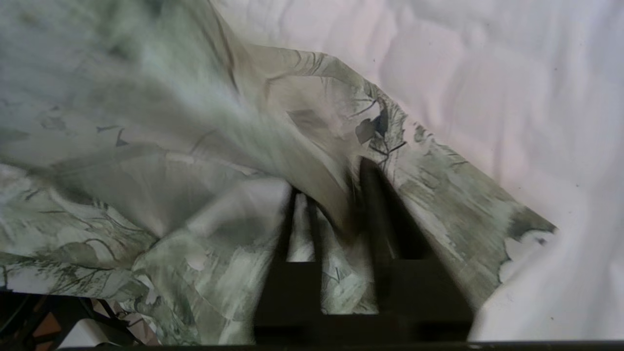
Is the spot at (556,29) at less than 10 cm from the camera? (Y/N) N
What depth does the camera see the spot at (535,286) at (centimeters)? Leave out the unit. 19.3
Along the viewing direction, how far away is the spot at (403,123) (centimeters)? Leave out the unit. 21.4
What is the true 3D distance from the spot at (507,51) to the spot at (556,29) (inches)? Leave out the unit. 1.1
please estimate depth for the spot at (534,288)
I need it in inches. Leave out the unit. 7.6
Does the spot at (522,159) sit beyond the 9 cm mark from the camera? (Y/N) Y
